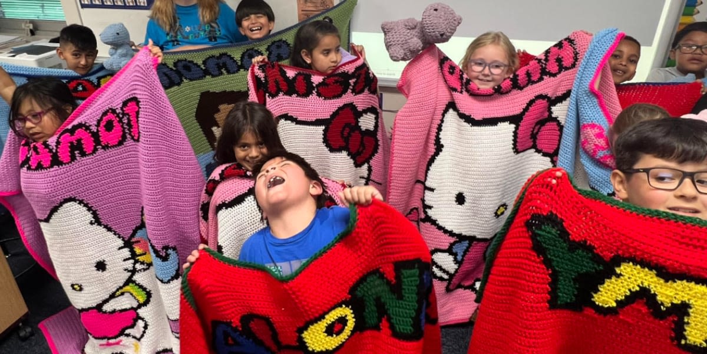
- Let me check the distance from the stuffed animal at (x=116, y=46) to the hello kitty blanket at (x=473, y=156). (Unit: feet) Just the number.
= 4.8
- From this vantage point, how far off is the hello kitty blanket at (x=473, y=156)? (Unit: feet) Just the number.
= 6.1
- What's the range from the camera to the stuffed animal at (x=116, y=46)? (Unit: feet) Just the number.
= 7.2
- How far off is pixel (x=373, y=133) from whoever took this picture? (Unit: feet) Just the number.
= 6.9
